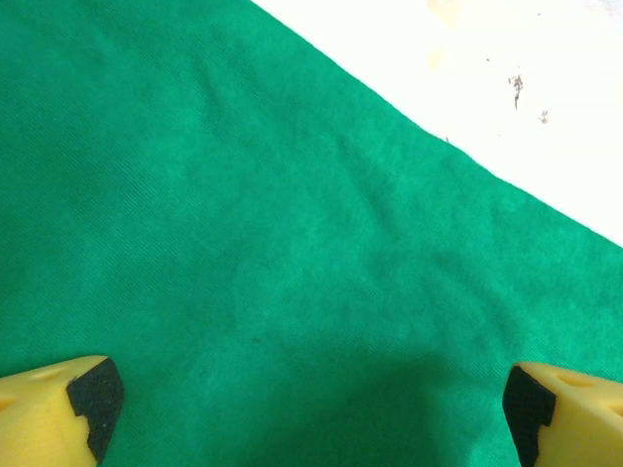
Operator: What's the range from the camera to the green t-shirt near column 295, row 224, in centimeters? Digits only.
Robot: 11.2
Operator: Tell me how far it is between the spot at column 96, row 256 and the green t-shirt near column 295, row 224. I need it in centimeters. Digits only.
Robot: 5.2
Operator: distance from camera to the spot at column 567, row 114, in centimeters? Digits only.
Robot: 15.7
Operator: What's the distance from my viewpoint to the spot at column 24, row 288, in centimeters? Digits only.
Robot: 9.0
